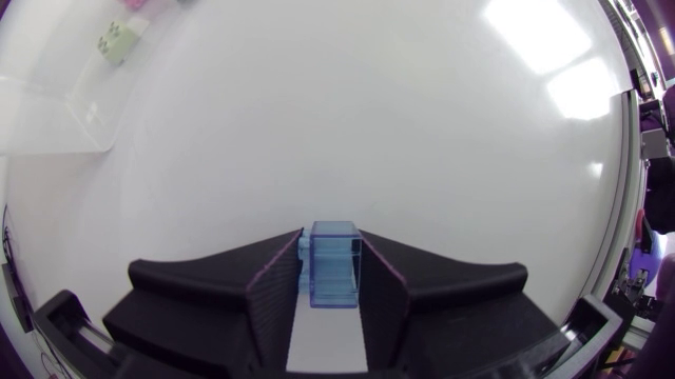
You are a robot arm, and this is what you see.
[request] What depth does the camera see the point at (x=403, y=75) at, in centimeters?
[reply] 13.0 cm, roughly.
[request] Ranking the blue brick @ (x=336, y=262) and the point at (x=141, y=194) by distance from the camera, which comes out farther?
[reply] The point at (x=141, y=194).
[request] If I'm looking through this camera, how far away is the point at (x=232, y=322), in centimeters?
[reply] The point at (x=232, y=322) sits about 3.5 cm away.
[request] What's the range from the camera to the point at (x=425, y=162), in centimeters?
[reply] 12.7 cm or so.
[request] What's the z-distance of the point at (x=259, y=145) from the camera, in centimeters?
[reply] Maybe 12.8 cm.
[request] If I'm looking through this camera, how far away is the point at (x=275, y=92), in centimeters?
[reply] It's roughly 13.0 cm from the lens.
